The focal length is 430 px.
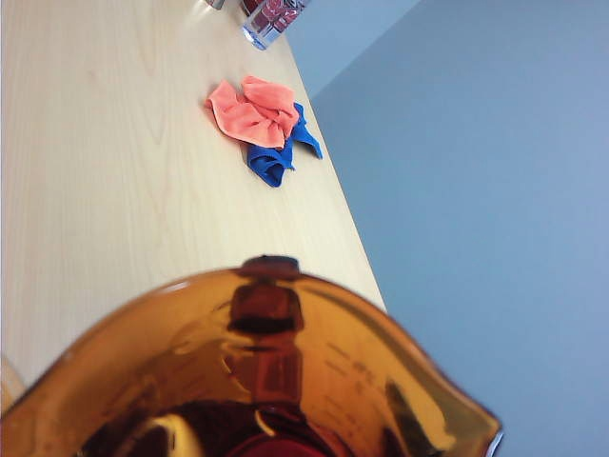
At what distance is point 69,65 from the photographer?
1.477 ft

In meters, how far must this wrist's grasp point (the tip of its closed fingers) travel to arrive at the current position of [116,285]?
0.30

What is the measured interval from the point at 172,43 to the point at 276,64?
29.8 cm

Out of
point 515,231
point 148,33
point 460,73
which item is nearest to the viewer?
point 148,33

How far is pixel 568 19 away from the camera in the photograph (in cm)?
169.0

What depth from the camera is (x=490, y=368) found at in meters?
1.61

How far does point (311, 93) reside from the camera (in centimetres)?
262.5

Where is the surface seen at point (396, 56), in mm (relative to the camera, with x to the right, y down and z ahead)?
(449, -886, 2259)

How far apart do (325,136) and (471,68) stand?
0.86 m

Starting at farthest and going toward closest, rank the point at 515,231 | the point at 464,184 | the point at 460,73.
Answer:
the point at 460,73 > the point at 464,184 > the point at 515,231

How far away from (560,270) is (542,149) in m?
0.47

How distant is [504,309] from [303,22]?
1630mm

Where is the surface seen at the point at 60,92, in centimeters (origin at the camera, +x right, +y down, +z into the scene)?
(-24.1, -13.0, 42.1)

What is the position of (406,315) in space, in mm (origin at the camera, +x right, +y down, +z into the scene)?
(423, 386, 1891)

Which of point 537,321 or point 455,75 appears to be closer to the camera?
point 537,321

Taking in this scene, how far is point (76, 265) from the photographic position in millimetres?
341

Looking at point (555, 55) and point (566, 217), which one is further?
point (555, 55)

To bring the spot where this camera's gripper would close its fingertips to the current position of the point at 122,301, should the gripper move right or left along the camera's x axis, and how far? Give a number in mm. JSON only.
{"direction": "left", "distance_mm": 144}

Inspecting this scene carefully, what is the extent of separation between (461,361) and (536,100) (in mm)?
1064

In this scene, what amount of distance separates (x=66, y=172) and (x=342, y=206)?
0.47 meters

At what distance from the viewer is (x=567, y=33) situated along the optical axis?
168.2 cm

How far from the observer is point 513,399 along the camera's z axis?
1.53 metres

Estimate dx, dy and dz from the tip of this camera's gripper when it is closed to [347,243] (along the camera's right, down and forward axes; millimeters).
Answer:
(71, -11, 611)

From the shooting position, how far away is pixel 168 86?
0.56m

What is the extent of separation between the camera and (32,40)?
0.43 metres

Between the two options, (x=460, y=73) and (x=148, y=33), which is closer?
(x=148, y=33)

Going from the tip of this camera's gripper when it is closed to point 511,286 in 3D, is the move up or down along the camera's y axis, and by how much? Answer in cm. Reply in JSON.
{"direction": "down", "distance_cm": 18.3}
